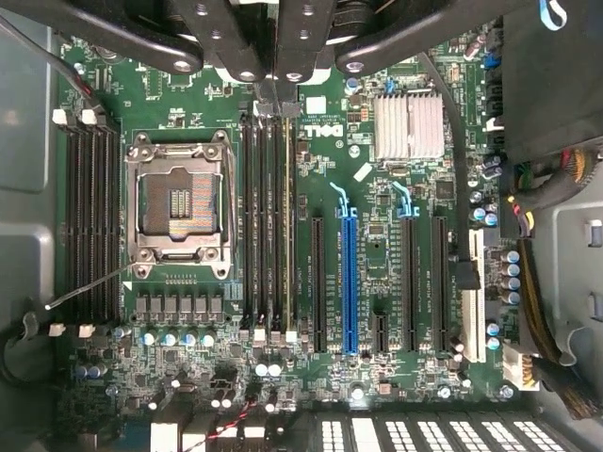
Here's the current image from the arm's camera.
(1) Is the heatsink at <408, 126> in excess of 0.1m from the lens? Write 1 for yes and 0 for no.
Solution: 1
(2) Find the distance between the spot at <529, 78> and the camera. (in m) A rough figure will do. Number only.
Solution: 0.20
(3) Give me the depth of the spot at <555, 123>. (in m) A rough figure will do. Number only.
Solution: 0.18
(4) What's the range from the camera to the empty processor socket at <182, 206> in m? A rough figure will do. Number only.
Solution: 0.26
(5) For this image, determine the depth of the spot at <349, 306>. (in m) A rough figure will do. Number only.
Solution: 0.25
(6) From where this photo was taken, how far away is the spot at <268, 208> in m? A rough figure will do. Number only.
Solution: 0.25
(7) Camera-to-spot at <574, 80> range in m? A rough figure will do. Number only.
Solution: 0.17
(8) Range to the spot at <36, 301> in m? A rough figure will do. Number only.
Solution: 0.25
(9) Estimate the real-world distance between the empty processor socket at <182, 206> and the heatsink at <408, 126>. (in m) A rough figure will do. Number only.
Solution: 0.16
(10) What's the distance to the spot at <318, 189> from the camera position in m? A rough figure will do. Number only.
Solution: 0.26
